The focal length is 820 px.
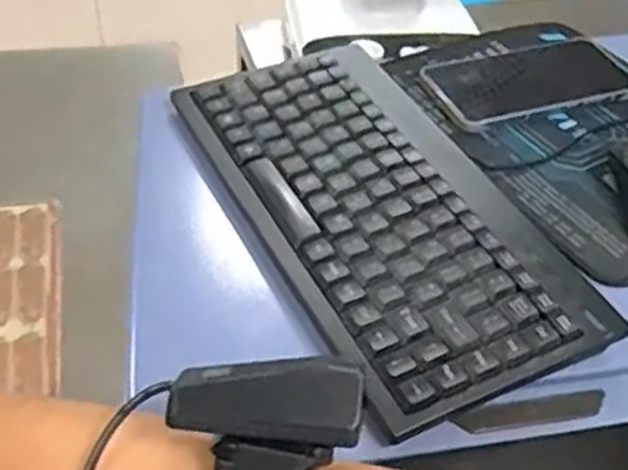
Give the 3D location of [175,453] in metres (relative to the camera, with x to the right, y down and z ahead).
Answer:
(-0.053, 0.083, 0.312)

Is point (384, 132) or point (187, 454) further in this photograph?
point (384, 132)

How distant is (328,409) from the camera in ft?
0.975

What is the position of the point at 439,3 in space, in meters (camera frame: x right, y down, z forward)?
(0.180, -0.333, 1.175)

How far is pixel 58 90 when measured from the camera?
3.420ft

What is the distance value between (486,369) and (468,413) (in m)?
0.024

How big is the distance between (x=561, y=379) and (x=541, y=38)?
0.344 meters

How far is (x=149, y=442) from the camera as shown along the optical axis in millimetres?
315

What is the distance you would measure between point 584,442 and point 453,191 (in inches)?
6.44

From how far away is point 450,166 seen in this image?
1.664 ft

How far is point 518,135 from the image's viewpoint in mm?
579

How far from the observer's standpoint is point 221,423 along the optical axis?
29.3cm

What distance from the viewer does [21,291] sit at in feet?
2.681

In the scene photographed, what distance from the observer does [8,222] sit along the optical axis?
87.4cm

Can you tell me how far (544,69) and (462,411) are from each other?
1.105 feet

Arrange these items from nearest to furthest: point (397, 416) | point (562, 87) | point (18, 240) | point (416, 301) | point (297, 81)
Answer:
point (397, 416), point (416, 301), point (297, 81), point (562, 87), point (18, 240)

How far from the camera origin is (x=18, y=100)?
3.373ft

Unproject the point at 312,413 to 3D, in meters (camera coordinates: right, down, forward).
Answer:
(-0.001, 0.065, 0.297)

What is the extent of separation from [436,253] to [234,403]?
0.195 meters

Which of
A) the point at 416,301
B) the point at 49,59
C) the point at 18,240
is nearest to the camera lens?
the point at 416,301

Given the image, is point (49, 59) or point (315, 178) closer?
point (315, 178)

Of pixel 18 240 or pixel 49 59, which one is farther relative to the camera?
pixel 49 59

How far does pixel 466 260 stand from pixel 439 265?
0.053 ft
